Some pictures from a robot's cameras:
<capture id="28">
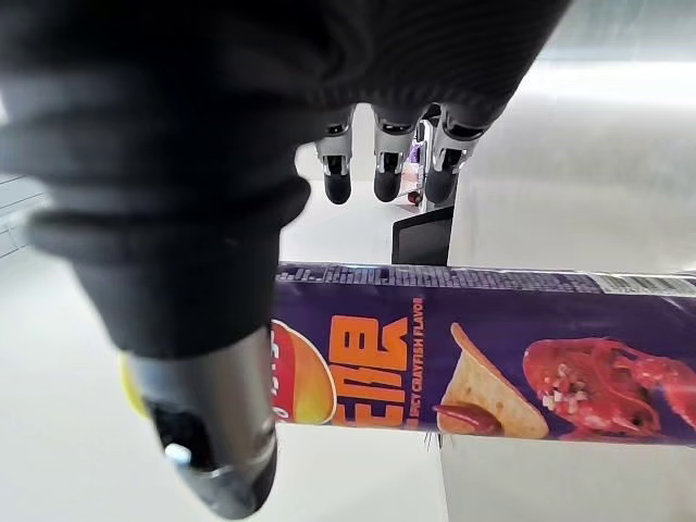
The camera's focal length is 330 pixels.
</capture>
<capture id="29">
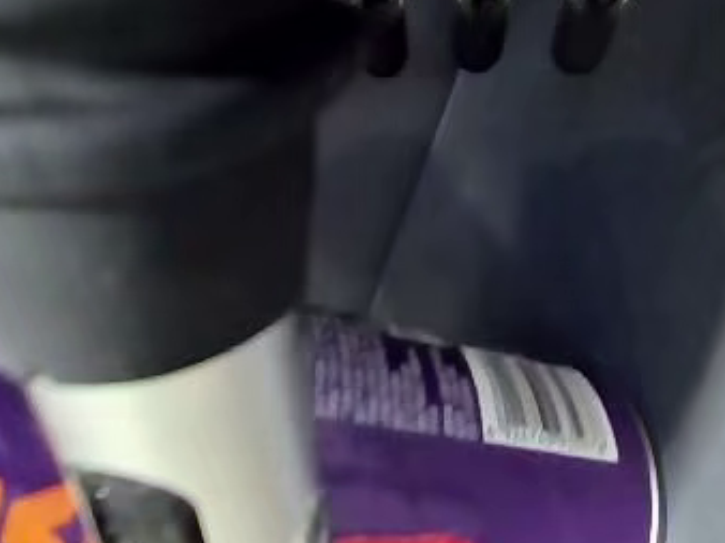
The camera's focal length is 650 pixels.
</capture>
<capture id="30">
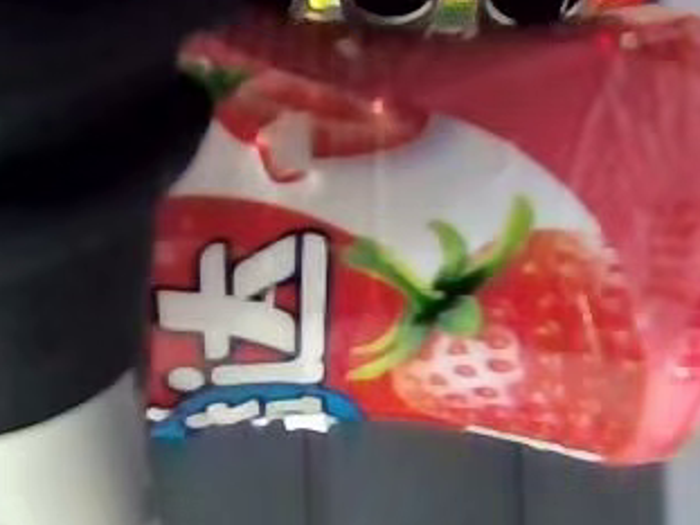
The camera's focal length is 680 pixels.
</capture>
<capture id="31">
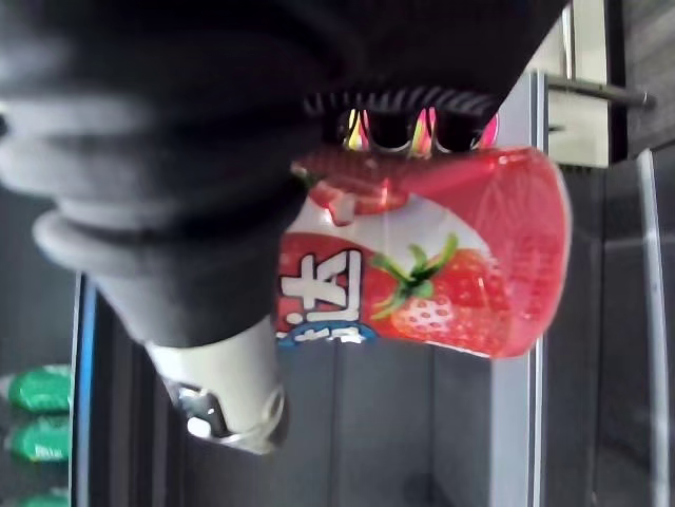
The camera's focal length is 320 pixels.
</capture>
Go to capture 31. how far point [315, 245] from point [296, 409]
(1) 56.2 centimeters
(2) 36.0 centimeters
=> 1
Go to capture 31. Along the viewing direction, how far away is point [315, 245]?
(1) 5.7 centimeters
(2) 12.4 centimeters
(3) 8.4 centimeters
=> 3
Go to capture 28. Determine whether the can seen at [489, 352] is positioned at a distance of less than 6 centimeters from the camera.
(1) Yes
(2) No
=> 2
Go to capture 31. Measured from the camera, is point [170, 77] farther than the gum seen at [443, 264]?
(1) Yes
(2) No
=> 2
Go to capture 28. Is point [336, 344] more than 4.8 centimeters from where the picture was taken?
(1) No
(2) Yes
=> 2
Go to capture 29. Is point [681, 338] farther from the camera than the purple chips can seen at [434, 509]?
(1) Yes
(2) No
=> 1
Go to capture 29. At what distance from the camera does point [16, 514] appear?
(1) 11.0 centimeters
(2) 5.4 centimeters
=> 1
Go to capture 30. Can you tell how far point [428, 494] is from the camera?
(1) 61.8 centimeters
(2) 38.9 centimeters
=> 1
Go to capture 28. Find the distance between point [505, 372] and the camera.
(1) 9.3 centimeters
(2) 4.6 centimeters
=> 1
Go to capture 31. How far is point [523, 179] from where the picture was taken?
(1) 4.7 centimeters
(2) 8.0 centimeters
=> 2
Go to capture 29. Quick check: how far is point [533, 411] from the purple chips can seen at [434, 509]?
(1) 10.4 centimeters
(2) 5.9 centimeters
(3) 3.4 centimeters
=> 3
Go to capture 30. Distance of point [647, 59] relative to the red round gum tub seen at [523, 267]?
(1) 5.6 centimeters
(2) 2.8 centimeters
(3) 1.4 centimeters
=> 2
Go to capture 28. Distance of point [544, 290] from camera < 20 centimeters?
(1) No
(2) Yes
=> 2
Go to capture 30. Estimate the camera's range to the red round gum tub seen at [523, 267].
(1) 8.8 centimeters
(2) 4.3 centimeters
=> 1
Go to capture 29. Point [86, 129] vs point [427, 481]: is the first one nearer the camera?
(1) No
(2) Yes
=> 2
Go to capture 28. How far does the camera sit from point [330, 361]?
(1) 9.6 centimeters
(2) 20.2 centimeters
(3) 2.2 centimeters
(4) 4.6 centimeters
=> 1
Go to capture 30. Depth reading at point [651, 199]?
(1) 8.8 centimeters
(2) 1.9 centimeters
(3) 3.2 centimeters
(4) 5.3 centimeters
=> 1
